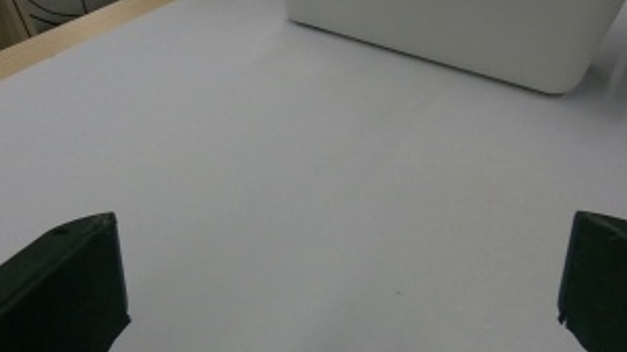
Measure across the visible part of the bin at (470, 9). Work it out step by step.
Real span ~ 25.4 cm
Edge pixels: (294, 20), (613, 20)
Span in the image = 613 - 294 = 319 px
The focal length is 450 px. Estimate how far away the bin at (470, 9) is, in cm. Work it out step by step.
Depth = focal length * real span / span in the image = 450 * 25.4 / 319 = 35.8 cm
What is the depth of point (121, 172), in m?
0.29
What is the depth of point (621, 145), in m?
0.31
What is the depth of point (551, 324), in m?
0.21
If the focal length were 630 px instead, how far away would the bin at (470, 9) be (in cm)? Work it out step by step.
Depth = focal length * real span / span in the image = 630 * 25.4 / 319 = 50.2 cm
